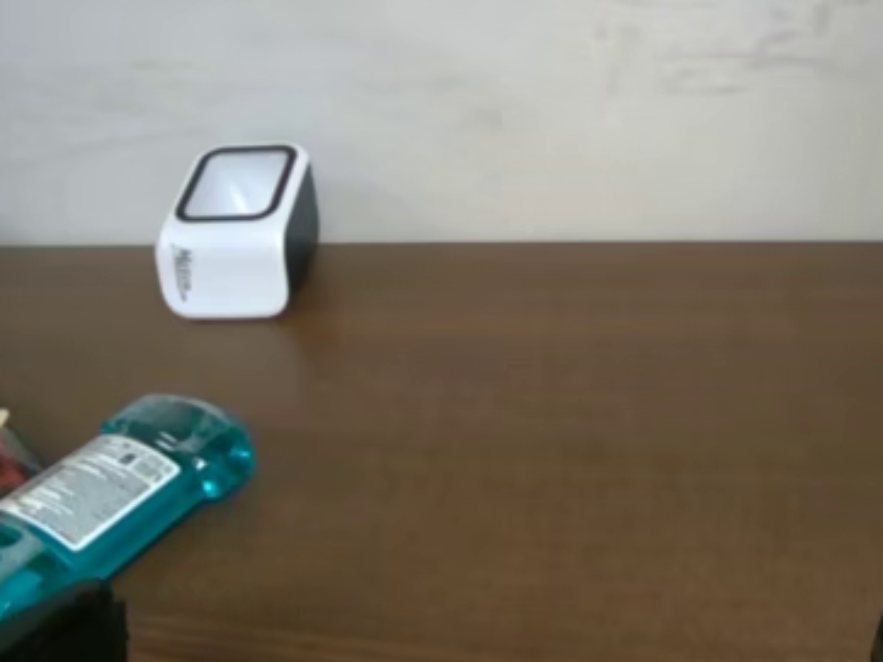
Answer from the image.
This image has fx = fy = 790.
If the white label located at column 100, row 483 were moved to the opposite side of the gripper, would it then be to the left of the gripper from the camera's view? No.
From the camera's view, is it false that the blue bottle located at column 166, row 461 is to the left of the gripper? No.
Pulling the white label located at column 100, row 483 to centre it in the picture: is the leading edge its right or left side? Right.
